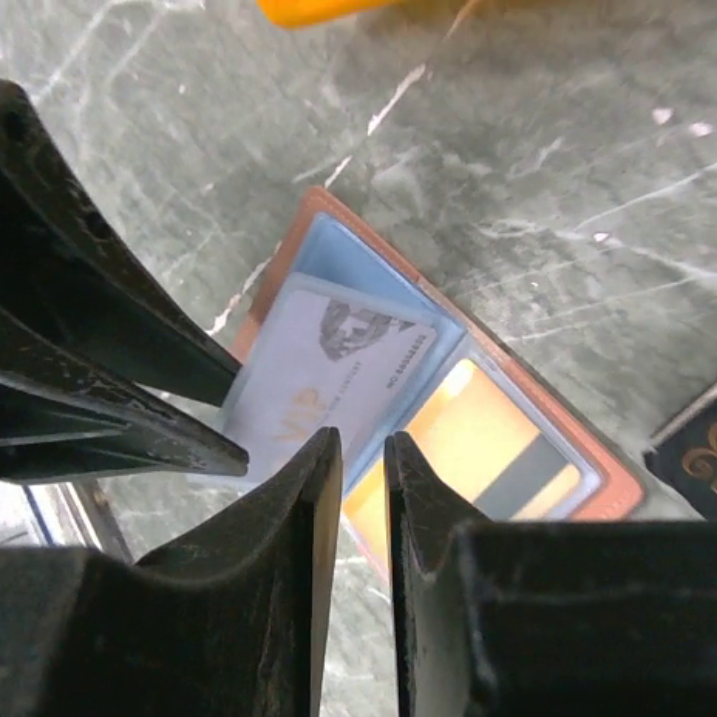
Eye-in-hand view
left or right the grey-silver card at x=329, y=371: left
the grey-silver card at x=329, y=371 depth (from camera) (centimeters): 20.1
